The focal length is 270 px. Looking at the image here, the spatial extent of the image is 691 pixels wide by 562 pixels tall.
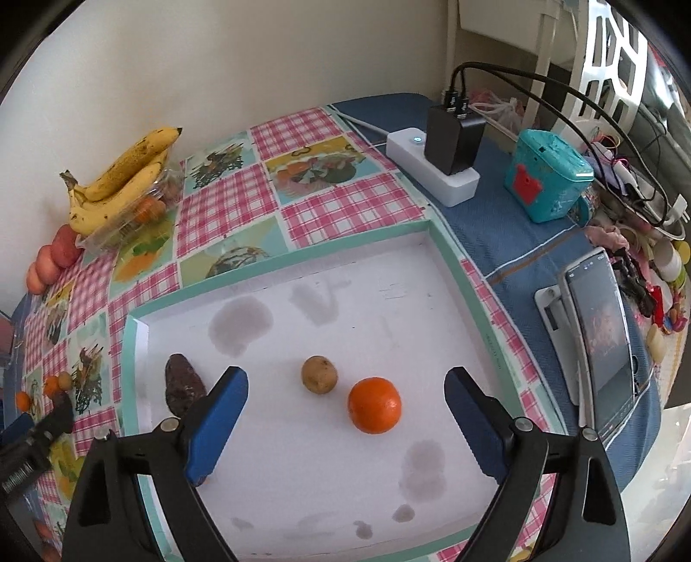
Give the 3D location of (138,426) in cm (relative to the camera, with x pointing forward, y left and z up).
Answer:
(15.8, 17.9, -11.2)

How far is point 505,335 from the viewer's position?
185 mm

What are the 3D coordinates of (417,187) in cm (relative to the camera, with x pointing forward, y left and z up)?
(26.2, -8.0, 11.8)

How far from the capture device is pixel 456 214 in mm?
243

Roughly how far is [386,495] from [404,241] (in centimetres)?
19.9

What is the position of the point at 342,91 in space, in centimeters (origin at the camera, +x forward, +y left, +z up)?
(36.9, 0.3, 36.5)

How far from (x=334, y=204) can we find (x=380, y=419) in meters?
0.197

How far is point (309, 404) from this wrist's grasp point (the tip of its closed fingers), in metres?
0.067

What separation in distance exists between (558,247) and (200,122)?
53.6 cm

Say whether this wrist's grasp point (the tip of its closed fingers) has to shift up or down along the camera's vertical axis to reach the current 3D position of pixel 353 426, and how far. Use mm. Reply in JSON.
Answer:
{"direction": "down", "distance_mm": 52}

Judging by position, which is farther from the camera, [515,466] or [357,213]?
[357,213]

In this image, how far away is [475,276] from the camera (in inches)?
8.25

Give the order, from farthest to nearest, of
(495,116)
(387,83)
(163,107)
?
(387,83)
(495,116)
(163,107)

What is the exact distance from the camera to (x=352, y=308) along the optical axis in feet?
0.678

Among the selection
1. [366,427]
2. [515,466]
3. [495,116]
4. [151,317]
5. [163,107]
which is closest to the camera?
[515,466]

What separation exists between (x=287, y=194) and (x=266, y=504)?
11.26 inches

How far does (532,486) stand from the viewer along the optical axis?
4.0 centimetres

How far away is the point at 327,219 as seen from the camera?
0.243 meters

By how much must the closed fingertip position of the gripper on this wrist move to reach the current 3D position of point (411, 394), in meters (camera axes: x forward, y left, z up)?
(0.044, -0.046, -0.032)

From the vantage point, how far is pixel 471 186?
0.781 ft

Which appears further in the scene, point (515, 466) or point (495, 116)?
point (495, 116)

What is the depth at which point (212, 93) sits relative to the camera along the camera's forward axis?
0.944 feet

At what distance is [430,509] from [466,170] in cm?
30.7

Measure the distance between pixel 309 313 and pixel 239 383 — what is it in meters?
0.110

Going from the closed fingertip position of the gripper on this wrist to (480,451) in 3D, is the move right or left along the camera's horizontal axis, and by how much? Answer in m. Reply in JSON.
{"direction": "right", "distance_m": 0.045}

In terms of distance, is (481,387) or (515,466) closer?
(515,466)

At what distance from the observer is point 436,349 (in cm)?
18.6
